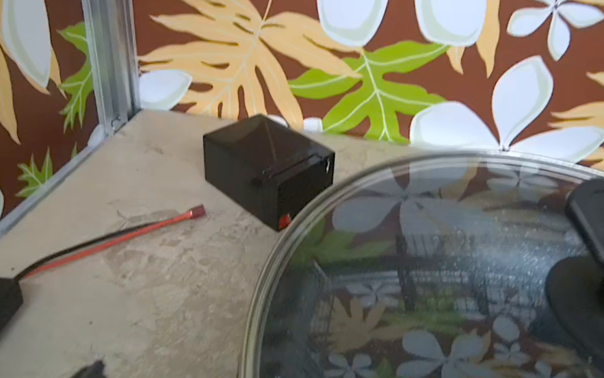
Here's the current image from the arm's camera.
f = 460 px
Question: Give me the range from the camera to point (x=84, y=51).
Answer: roughly 51.9 centimeters

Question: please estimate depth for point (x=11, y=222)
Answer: roughly 46.2 centimeters

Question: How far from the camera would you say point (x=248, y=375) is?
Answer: roughly 18.3 centimeters

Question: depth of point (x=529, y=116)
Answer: roughly 51.9 centimeters

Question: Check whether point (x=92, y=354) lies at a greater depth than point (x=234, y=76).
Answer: nope

